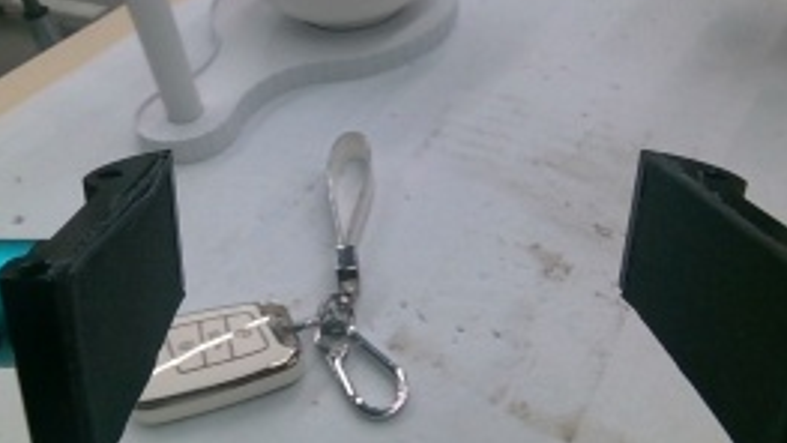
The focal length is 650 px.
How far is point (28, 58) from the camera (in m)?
1.718
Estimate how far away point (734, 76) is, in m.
0.357
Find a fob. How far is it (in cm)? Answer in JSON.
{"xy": [231, 357], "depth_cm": 24.1}
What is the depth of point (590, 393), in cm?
23.3
